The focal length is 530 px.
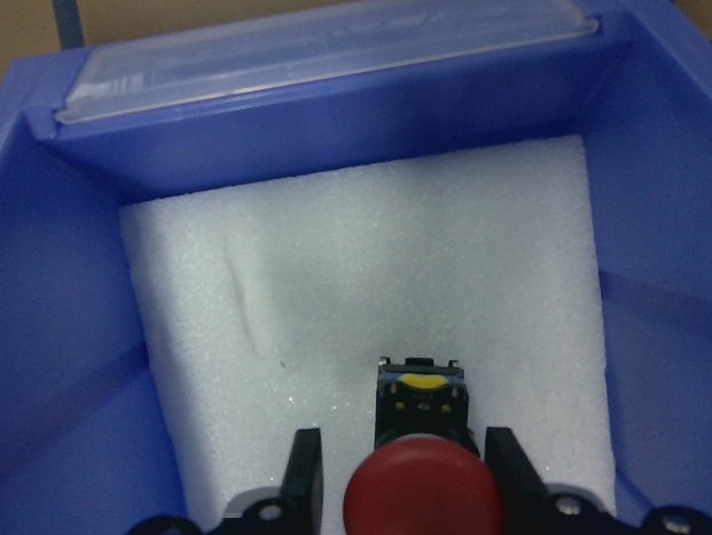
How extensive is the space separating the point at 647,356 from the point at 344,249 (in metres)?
0.107

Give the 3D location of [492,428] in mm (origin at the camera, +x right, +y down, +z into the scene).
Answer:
(40, 47, 155)

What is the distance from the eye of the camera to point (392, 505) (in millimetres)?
129

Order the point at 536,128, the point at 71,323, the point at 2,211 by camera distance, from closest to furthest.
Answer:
the point at 2,211
the point at 71,323
the point at 536,128

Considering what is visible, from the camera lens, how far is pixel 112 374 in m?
0.177

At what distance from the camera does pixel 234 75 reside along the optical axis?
6.06 inches

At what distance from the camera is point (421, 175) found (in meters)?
0.188

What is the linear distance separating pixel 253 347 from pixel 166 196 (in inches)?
2.51

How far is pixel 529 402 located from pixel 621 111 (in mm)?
105

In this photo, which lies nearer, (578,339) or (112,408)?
(112,408)

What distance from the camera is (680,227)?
144 mm

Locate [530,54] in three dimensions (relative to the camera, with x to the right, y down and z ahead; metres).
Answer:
(0.050, -0.061, 0.150)

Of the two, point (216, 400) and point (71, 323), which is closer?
point (71, 323)

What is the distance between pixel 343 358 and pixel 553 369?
78mm

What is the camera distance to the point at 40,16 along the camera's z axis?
20.6 centimetres

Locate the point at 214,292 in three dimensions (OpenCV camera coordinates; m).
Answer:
(-0.051, 0.009, 0.194)

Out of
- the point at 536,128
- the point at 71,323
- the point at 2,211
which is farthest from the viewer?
the point at 536,128

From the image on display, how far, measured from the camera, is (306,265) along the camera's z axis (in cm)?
19.2

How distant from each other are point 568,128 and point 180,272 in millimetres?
148

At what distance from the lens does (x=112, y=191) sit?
0.187m

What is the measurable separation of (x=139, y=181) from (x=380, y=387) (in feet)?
0.352

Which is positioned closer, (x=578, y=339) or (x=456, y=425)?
(x=456, y=425)

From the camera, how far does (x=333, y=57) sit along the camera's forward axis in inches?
6.08
